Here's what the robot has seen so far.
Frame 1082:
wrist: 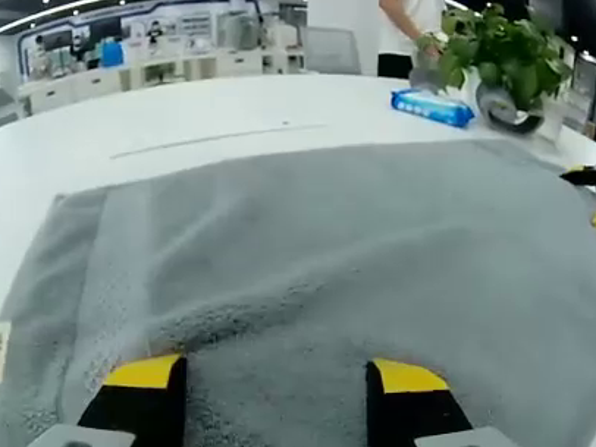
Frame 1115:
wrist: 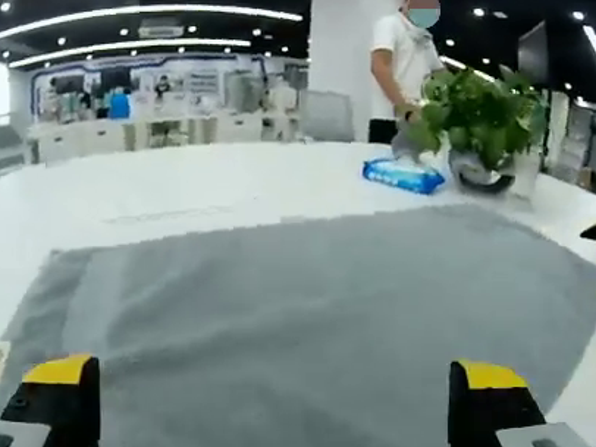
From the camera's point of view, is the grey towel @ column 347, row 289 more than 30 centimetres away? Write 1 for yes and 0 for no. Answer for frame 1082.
0

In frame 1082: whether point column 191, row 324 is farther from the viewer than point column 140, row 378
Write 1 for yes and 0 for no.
1

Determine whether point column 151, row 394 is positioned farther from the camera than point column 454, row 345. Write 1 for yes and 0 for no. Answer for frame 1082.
0

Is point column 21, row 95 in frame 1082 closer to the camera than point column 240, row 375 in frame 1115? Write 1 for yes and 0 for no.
0

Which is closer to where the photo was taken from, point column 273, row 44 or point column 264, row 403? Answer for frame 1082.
point column 264, row 403

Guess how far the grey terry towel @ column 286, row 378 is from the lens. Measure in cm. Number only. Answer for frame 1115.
17.6

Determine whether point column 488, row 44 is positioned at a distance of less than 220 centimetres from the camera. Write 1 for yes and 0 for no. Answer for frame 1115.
0

